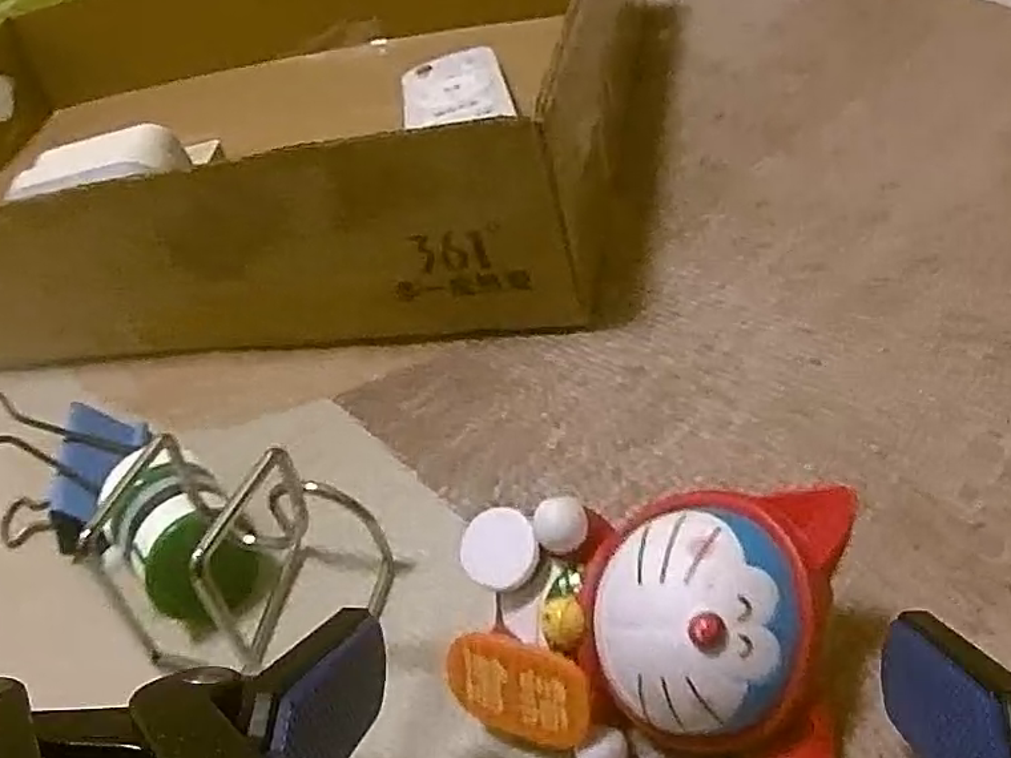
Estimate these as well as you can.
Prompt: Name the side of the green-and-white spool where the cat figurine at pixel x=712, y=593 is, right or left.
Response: Right

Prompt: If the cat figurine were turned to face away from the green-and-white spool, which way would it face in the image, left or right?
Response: Right

